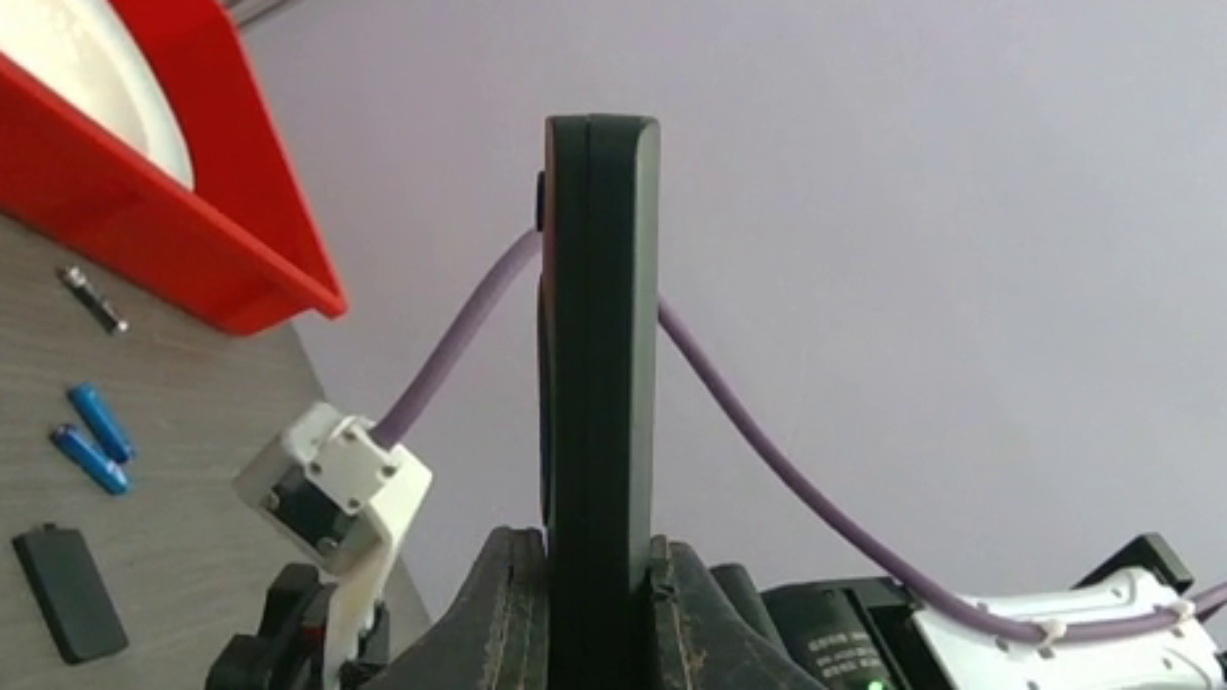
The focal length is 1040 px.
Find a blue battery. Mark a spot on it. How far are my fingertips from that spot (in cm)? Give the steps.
Where the fingertips would meet: at (597, 557), depth ≈ 14.9 cm
Blue battery: at (96, 412), depth ≈ 49.3 cm
Ahead = object depth - fingertip depth = 49.3 - 14.9 = 34.4 cm
Right of the fingertips ≈ -24.8 cm
Down from the fingertips ≈ -2.7 cm
Total distance = sqrt(ahead^2 + right^2 + down^2) = sqrt(34.4^2 + (-24.8)^2 + (-2.7)^2) = 42.5 cm
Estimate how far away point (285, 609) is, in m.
0.325
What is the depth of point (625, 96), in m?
0.878
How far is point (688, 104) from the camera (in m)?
0.873
